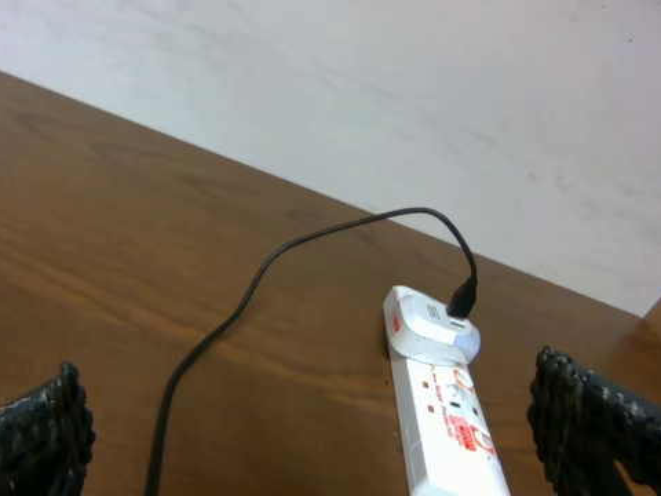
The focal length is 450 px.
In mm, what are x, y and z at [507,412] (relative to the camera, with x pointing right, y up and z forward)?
(148, -138, 384)

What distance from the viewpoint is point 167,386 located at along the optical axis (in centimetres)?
27.4

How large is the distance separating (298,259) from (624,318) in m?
0.500

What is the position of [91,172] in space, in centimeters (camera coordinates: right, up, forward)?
(-24.9, 7.8, 44.7)

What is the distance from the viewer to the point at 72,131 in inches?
19.95

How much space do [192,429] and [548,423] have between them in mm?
223

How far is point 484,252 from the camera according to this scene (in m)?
0.659

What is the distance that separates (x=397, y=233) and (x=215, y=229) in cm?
26.0

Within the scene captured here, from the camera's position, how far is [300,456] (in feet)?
0.892

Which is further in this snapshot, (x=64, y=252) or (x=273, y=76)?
(x=273, y=76)

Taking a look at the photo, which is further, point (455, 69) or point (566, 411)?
point (455, 69)

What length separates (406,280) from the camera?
20.06 inches

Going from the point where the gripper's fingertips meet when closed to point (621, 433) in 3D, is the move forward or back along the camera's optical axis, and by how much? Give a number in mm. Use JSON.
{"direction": "back", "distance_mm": 22}

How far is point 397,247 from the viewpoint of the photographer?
1.883 ft

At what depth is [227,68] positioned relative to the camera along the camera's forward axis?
0.546m

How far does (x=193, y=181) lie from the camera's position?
517mm

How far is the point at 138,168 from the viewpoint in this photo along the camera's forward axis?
493 millimetres

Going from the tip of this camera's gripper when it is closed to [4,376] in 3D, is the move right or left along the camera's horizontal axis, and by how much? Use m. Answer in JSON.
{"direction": "left", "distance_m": 0.177}

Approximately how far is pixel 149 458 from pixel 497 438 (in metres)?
0.257

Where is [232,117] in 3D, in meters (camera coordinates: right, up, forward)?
(-0.129, 0.170, 0.575)

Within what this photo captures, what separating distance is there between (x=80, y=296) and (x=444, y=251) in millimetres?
453

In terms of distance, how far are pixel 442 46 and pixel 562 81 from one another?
14.9 centimetres

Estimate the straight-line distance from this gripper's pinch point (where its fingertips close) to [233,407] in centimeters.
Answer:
20.7

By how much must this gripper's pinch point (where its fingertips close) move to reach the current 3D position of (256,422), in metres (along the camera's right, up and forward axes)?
(-0.040, -0.076, 0.185)

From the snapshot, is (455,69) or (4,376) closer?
(4,376)

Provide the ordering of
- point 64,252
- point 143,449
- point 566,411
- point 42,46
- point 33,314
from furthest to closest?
point 42,46
point 64,252
point 33,314
point 143,449
point 566,411

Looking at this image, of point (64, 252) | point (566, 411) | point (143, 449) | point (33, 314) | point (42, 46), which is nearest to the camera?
point (566, 411)
